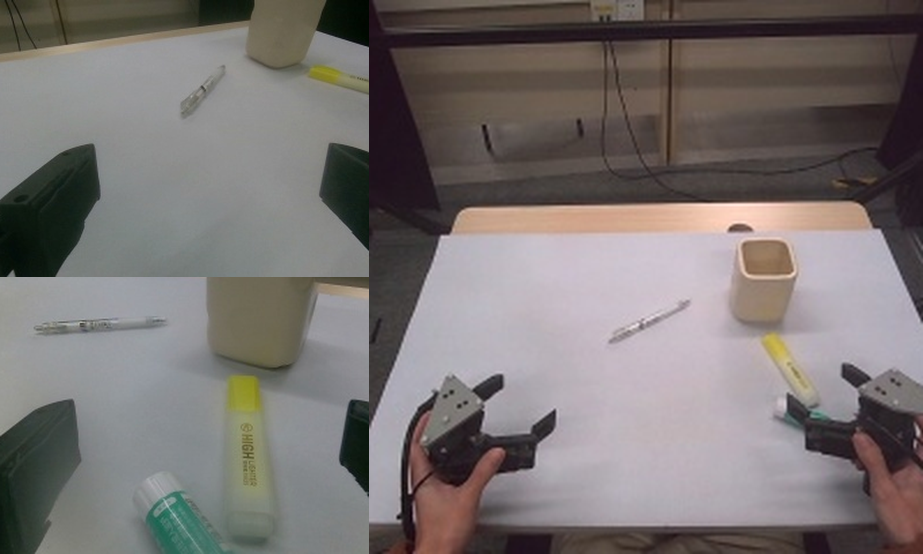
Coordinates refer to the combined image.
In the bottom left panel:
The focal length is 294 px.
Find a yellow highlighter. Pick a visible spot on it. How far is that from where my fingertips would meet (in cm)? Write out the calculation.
Where the fingertips would meet: at (206, 413), depth: about 11.2 cm
Yellow highlighter: at (248, 455), depth: about 16.5 cm
Forward = object depth - fingertip depth = 16.5 - 11.2 = 5.3 cm
Right of the fingertips: about 2.8 cm
Down from the fingertips: about 2.8 cm
Total distance = sqrt(forward^2 + right^2 + down^2) = sqrt(5.3^2 + 2.8^2 + 2.8^2) = 6.6 cm
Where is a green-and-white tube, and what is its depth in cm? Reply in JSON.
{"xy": [182, 516], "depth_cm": 12.9}
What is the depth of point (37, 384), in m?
0.251
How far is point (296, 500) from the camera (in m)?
0.158
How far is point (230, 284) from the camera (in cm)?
21.8
